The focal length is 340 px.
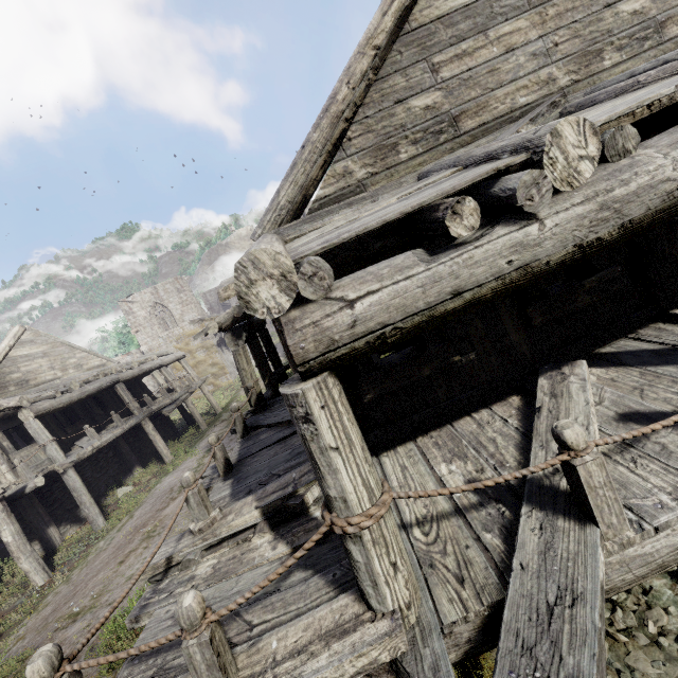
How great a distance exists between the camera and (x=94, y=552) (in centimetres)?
1016

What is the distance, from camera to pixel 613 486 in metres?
2.28

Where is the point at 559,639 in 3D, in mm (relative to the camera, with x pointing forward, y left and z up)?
(1871, -1219, -1658)

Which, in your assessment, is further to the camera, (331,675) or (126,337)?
(126,337)

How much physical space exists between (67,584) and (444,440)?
1100cm

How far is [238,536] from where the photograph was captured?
4.31 metres

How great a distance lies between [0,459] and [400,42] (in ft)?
56.2

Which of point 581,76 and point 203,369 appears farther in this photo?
point 203,369

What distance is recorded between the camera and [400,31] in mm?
4348

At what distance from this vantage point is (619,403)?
338cm

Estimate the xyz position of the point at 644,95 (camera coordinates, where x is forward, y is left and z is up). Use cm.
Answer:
(253, -228, 181)

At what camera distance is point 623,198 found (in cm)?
225

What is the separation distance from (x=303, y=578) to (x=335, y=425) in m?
1.93

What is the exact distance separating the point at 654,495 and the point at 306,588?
2.83 m

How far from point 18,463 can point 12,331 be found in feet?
26.0

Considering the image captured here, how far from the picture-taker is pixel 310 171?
4418 millimetres

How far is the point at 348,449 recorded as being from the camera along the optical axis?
90.4 inches

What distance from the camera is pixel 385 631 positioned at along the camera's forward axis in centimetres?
217

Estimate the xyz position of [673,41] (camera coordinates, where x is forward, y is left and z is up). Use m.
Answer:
(4.57, -4.51, 4.01)

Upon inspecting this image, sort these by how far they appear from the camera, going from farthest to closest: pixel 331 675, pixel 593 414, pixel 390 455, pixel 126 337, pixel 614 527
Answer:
pixel 126 337
pixel 390 455
pixel 593 414
pixel 614 527
pixel 331 675

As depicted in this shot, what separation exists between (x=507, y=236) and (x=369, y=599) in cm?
264

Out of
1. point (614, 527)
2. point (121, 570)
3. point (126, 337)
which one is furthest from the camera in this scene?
point (126, 337)

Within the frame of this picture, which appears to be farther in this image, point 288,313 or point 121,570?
point 121,570
